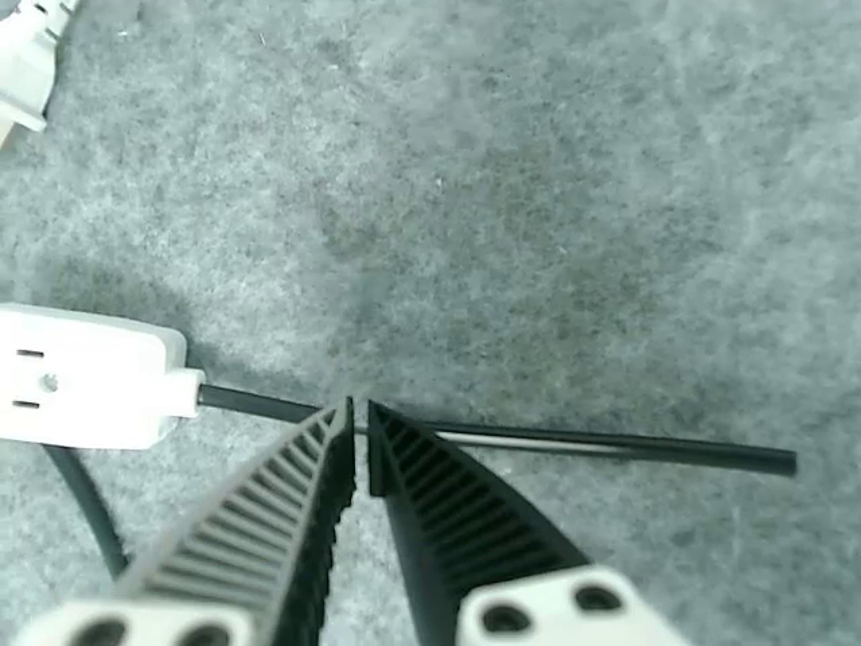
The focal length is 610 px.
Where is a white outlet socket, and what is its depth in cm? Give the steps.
Position in the image: (81, 393)
Edge pixels: (89, 447), (105, 317)
Span in the image = √((105 − 89)² + (447 − 317)²) = 131 px
Real span ≈ 3.1 cm
Depth = focal length × real span / span in the image = 610 × 3.1 / 131 = 14.4 cm
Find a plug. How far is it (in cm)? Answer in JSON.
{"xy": [27, 69], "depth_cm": 14.8}
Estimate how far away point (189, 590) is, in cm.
7.8
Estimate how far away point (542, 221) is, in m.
0.137
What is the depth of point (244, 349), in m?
0.154
